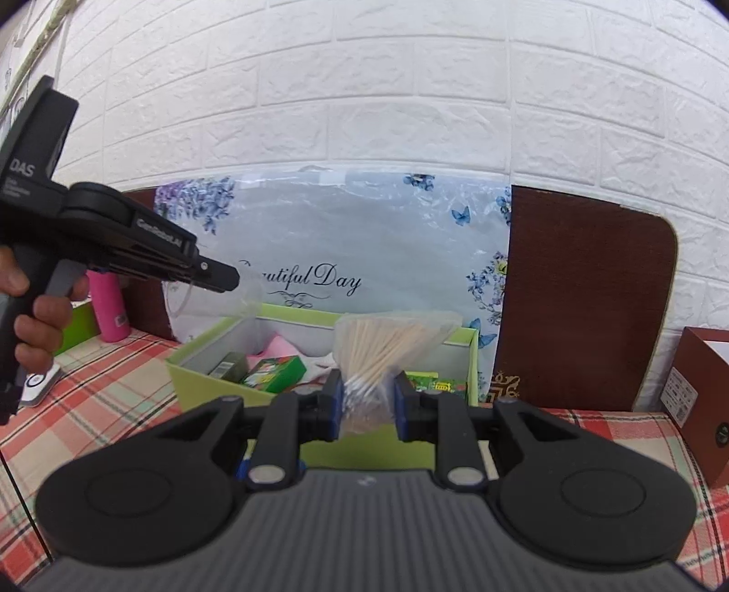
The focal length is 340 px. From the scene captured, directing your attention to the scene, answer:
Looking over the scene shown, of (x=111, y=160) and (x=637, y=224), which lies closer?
(x=637, y=224)

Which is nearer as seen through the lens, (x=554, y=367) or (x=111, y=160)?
(x=554, y=367)

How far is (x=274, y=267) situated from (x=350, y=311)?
0.11 metres

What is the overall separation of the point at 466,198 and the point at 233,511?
32.7 centimetres

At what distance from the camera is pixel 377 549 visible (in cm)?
3.9

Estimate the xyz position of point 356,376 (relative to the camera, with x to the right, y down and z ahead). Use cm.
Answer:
(-0.4, 3.3, 13.2)

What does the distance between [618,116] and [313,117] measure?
35.5 cm

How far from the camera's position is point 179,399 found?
296mm

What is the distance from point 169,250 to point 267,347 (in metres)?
0.28

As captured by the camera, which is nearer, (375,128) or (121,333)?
(375,128)

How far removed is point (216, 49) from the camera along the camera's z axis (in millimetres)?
359

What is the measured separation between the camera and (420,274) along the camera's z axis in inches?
13.97

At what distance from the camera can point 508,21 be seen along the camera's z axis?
0.844ft

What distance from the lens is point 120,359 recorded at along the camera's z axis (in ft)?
1.41

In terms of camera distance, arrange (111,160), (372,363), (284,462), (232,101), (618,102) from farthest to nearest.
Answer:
1. (111,160)
2. (232,101)
3. (618,102)
4. (372,363)
5. (284,462)

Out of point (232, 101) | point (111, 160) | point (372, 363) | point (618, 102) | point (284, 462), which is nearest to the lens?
point (284, 462)

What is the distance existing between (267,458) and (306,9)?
469mm

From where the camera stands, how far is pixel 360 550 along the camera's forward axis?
3.9 centimetres

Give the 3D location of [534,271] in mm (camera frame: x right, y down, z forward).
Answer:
(174, -24, 319)

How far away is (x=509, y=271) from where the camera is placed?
1.075 feet

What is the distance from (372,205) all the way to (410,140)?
0.09 metres

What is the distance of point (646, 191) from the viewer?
270mm

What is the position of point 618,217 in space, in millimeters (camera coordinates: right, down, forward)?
(264, -80, 274)
